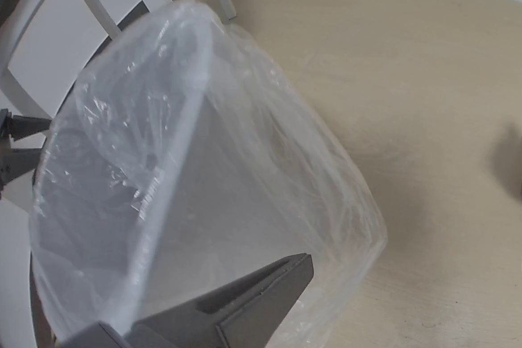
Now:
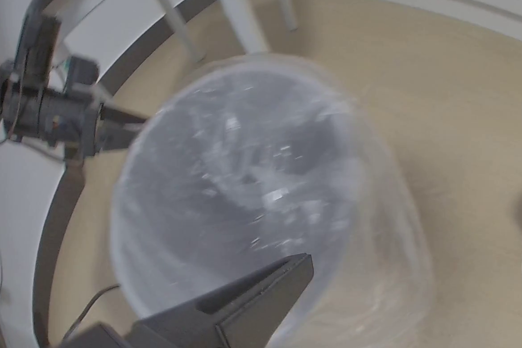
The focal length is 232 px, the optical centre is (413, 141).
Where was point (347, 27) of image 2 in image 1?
[287, 3]
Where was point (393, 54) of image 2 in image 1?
[336, 20]
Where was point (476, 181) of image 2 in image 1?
[440, 137]
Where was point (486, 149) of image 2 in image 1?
[448, 100]
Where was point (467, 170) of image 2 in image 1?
[428, 125]
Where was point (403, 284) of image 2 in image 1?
[368, 269]
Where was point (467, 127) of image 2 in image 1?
[423, 80]
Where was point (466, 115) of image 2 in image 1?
[420, 68]
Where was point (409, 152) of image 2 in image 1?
[359, 116]
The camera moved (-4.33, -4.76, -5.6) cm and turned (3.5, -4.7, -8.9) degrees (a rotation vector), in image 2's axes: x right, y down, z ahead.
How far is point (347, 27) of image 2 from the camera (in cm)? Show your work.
Match in image 1: (287, 3)
Lens distortion: too large to triangulate
Depth ≈ 61.7 cm
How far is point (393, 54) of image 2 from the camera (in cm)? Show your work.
Match in image 1: (336, 20)
Lens distortion: too large to triangulate
Depth ≈ 55.8 cm
